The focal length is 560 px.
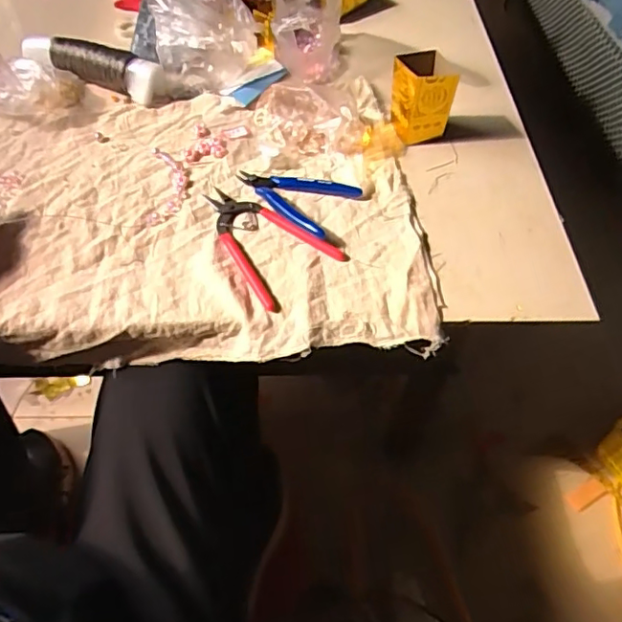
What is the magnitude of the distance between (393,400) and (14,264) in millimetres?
621

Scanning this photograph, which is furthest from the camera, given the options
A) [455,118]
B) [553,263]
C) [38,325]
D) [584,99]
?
[584,99]

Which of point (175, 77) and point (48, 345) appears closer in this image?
point (48, 345)

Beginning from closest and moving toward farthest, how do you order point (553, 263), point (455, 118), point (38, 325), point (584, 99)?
point (38, 325) < point (553, 263) < point (455, 118) < point (584, 99)

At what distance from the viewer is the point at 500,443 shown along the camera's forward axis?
0.95 meters

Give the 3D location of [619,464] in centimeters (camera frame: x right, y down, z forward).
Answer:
(47.2, 23.2, 89.9)

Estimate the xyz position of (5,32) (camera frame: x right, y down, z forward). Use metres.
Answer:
(-0.449, -0.410, 0.785)

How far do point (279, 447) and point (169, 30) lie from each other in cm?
62.6

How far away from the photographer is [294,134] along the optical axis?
58.0 centimetres

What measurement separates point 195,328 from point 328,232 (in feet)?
0.50

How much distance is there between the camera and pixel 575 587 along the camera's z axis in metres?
0.84

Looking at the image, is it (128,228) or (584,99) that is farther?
(584,99)

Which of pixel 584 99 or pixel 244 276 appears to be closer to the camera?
pixel 244 276

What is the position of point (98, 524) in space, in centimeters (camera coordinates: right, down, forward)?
(-16.6, 16.5, 45.2)

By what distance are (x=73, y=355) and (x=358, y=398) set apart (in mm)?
530

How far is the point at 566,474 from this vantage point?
929 millimetres

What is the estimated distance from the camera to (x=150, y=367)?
504mm

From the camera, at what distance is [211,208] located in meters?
0.54

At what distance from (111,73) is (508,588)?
0.86m

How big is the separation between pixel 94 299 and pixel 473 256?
341mm

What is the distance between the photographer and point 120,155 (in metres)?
0.58

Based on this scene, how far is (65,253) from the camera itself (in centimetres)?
50.9

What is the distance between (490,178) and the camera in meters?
0.58
